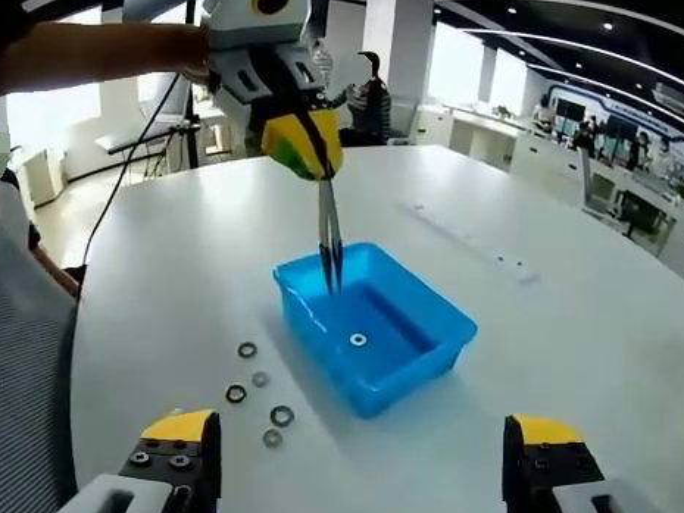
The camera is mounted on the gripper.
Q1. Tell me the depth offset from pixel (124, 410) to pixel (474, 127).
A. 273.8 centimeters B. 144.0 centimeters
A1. A.

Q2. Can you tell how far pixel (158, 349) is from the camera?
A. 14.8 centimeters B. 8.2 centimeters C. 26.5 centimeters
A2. C.

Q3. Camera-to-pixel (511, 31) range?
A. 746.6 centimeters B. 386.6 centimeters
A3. B.

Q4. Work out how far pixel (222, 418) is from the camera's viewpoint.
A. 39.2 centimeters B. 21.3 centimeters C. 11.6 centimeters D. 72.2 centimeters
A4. B.

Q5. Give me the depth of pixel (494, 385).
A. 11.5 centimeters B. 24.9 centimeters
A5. B.

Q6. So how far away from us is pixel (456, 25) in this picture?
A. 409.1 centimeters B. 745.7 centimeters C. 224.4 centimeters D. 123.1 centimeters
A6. A.

